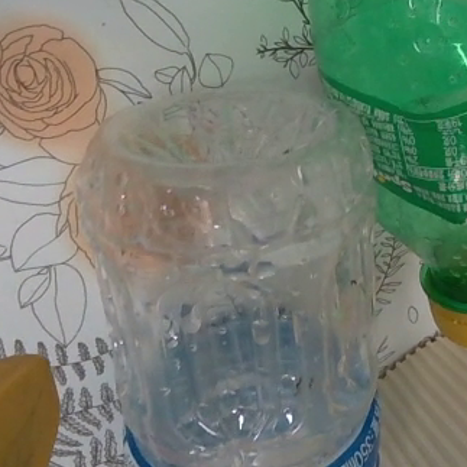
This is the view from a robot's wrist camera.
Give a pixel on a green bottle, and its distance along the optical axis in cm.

column 454, row 45, 10cm

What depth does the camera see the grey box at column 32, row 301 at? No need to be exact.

I can't tell, because I don't see any grey box.

